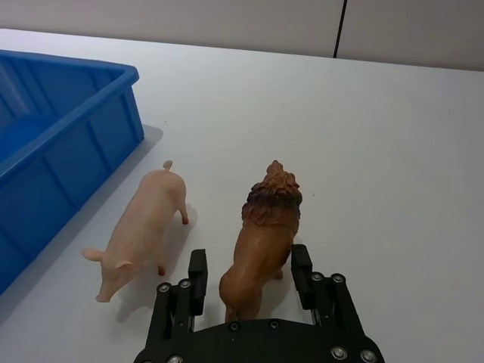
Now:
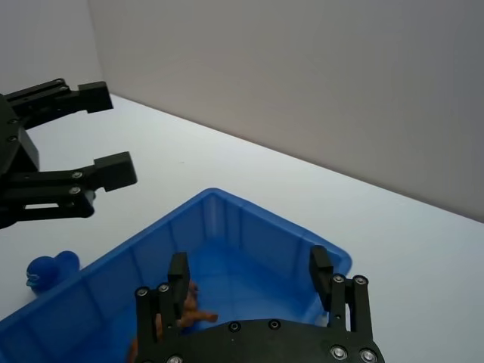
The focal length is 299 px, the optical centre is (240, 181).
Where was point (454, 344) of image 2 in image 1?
[255, 132]
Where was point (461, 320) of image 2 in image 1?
[264, 116]
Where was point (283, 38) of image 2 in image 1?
out of view
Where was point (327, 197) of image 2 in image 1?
[157, 62]
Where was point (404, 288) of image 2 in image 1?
[221, 109]
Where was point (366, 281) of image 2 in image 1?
on the gripper
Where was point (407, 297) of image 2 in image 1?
[222, 114]
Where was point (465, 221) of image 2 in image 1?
[280, 55]
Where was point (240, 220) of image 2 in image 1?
[35, 78]
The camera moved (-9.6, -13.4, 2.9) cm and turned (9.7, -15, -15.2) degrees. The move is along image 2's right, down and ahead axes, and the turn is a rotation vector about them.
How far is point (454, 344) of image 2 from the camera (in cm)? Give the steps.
In image 1: (255, 132)
Lens distortion: small
Without the rotation = (255, 132) rotated by (-9.7, 15, 15.2) degrees = (341, 198)
Disparity in y = 198 - 344 = -146 px
Pixels from centre = 198 - 181 = 17 px
Depth = (focal length × move down - pixels from centre × move ahead) / disparity = (299 × (-13.4) - 17 × 2.9) / (-146) = (-4006.6 - 49.3) / (-146) = -4055.9 / (-146) = 27.8 cm
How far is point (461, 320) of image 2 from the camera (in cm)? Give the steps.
In image 1: (264, 116)
Lens distortion: small
Without the rotation = (264, 116) rotated by (-9.7, 15, 15.2) degrees = (355, 184)
Disparity in y = 184 - 320 = -136 px
Pixels from centre = 184 - 181 = 3 px
Depth = (focal length × move down - pixels from centre × move ahead) / disparity = (299 × (-13.4) - 3 × 2.9) / (-136) = (-4006.6 - 8.7) / (-136) = -4015.3 / (-136) = 29.5 cm
